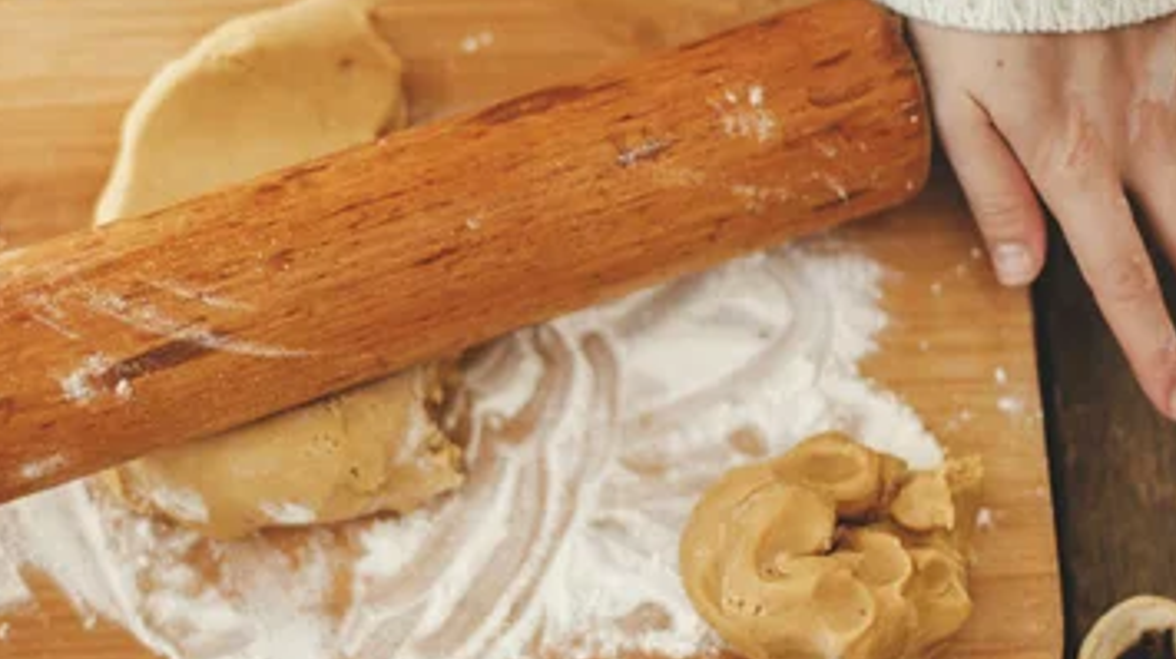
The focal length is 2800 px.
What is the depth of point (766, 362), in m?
0.748
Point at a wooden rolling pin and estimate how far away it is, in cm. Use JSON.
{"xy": [412, 250], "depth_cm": 69.4}
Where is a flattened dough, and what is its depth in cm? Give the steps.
Pixel: (243, 140)
Endpoints: (250, 14), (303, 524)
Size in pixels = sqrt((303 - 250)**2 + (524 - 14)**2) = 513 px
Physical size ~ 13.4 cm
Distance = focal length * physical size / size in pixels = 2800 * 13.4 / 513 = 73.1 cm
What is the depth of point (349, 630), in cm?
72.7
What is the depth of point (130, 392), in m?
0.684
